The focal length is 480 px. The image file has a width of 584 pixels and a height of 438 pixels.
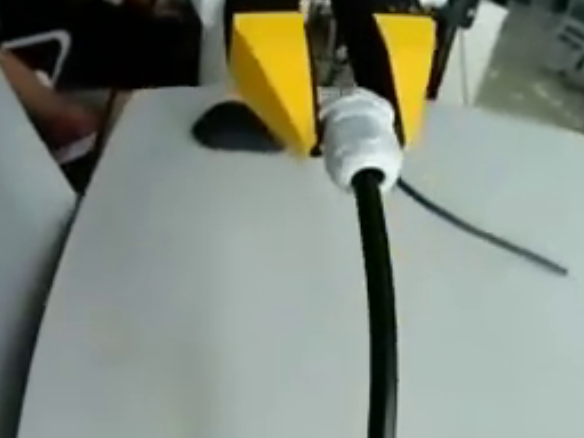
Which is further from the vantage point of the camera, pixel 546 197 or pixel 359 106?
pixel 546 197

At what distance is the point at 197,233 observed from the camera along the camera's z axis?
0.354 meters

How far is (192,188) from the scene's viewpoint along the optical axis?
1.314 ft

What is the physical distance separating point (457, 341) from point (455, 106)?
1.424ft

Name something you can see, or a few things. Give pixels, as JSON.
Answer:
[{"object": "black cable", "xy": [379, 368]}]

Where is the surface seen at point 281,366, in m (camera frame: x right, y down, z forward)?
(-0.006, 0.082, 0.264)

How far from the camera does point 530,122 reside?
650 mm

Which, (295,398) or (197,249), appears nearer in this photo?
(295,398)

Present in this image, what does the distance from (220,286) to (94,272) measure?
90 mm

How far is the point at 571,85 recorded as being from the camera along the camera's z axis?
393.4 cm

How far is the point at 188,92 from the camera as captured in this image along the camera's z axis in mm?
570

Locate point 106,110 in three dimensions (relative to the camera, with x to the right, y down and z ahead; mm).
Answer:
(-366, -233, 905)

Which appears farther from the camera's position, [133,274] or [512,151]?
[512,151]

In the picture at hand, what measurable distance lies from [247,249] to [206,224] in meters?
0.042

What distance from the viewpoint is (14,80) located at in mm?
892

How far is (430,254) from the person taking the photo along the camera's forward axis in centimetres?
36.0

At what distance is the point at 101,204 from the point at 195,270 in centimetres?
11.8

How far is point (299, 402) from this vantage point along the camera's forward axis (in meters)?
0.245
